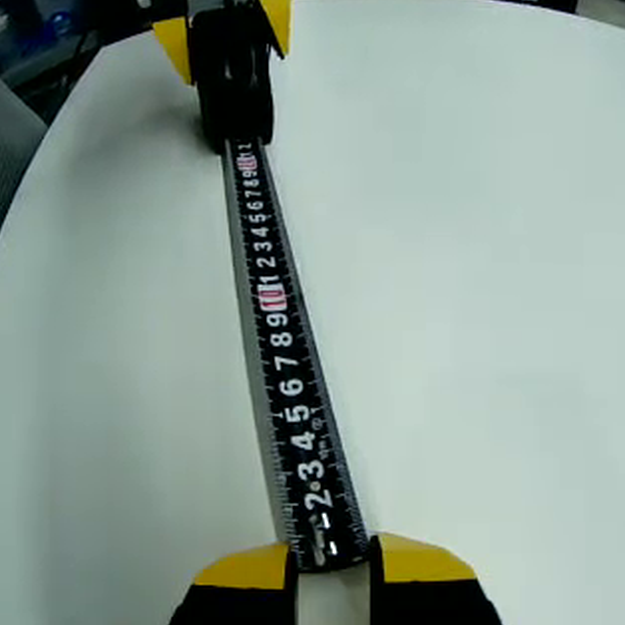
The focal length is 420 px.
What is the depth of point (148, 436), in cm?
14.8
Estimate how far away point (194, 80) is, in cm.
21.4
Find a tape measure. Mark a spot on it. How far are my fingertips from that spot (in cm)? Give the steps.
Where the fingertips would meet: pixel (350, 537), depth ≈ 12.5 cm
Tape measure: pixel (311, 480), depth ≈ 12.6 cm
Ahead = object depth - fingertip depth = 12.6 - 12.5 = 0.1 cm
Right of the fingertips ≈ -1.2 cm
Down from the fingertips ≈ -1.9 cm
Distance = √(ahead² + right² + down²) = √(0.1² + (-1.2)² + (-1.9)²) = 2.2 cm
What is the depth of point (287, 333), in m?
0.158
